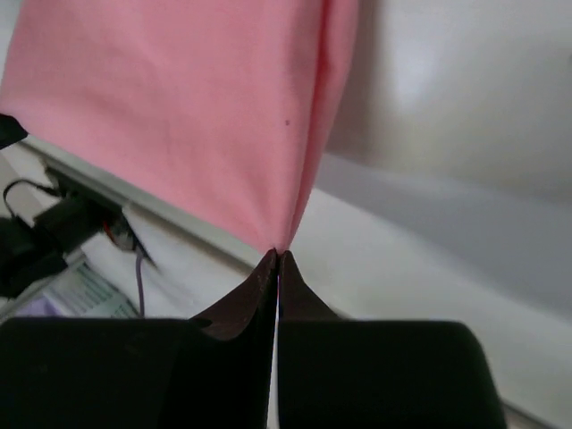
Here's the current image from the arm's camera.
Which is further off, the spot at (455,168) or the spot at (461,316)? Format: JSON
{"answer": "spot at (461,316)"}
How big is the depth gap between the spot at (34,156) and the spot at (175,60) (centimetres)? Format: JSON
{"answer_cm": 32.6}
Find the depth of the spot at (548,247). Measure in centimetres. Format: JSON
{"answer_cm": 13.3}
